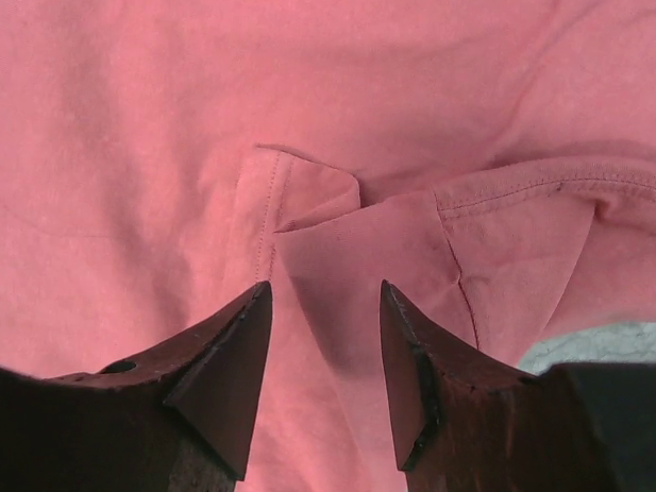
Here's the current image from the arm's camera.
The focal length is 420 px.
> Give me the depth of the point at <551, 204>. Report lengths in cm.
Around 18.6 cm.
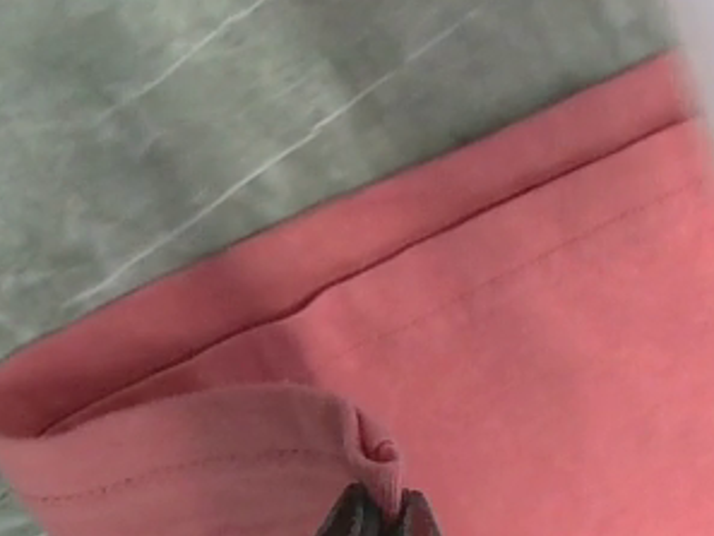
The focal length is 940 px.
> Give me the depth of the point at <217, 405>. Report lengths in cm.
Around 17.2 cm.
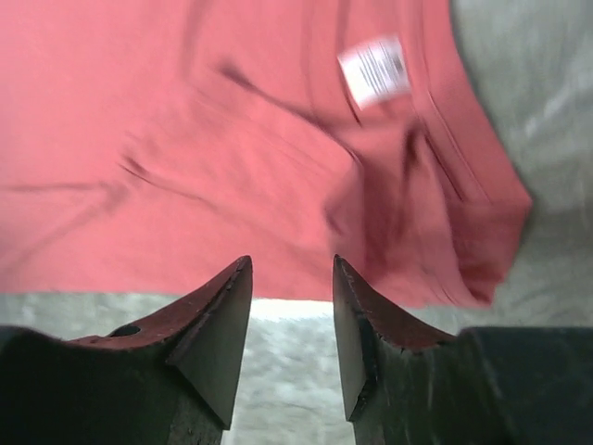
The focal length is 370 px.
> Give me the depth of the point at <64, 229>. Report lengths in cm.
Around 32.4 cm.
